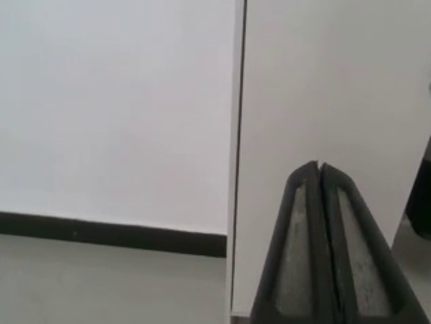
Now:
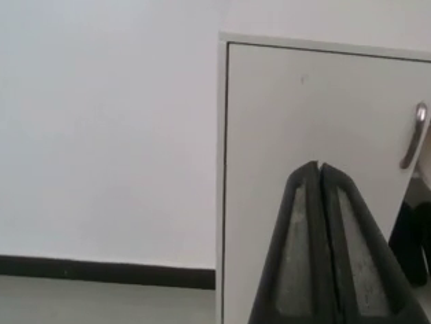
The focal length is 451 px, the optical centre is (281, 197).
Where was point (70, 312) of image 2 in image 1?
[76, 273]
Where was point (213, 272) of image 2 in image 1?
[224, 238]
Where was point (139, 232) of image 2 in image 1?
[150, 191]
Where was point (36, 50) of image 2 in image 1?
out of view
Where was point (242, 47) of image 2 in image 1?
out of view
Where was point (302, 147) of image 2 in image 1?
[326, 62]
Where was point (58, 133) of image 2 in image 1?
[70, 78]
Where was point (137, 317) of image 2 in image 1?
[145, 281]
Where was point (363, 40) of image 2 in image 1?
out of view
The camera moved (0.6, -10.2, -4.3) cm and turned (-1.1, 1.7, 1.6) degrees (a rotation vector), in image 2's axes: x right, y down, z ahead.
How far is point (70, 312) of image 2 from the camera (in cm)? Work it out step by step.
Same point in image 1: (76, 273)
Lens distortion: small
Without the rotation = (76, 273) rotated by (1.1, -1.7, -1.6) degrees = (62, 271)
Shift in y = 271 - 312 = -41 px
Pixels from centre = 271 - 197 = 74 px
Depth = (focal length * move down - pixels from centre * move ahead) / shift = (451 * (-10.2) - 74 * (-4.3)) / (-41) = (-4600.2 - (-318.2)) / (-41) = -4282 / (-41) = 104.4 cm
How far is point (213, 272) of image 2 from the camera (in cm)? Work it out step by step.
Same point in image 1: (224, 238)
Lens distortion: small
Without the rotation = (224, 238) rotated by (1.1, -1.7, -1.6) degrees = (212, 231)
Shift in y = 231 - 272 = -41 px
Pixels from centre = 231 - 197 = 34 px
Depth = (focal length * move down - pixels from centre * move ahead) / shift = (451 * (-10.2) - 34 * (-4.3)) / (-41) = (-4600.2 - (-146.2)) / (-41) = -4454 / (-41) = 108.6 cm
